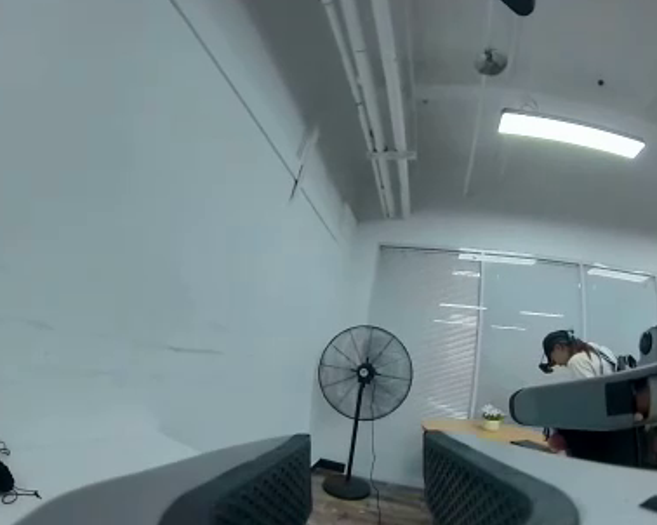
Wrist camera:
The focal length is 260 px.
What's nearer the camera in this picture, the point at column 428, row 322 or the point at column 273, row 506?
the point at column 273, row 506
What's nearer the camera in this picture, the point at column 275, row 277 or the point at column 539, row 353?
the point at column 275, row 277
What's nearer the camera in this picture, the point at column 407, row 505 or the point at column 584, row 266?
the point at column 407, row 505
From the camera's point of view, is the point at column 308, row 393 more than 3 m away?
no
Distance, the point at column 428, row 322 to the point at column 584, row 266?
1.81 m
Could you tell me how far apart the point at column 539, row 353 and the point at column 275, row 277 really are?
2.39 m
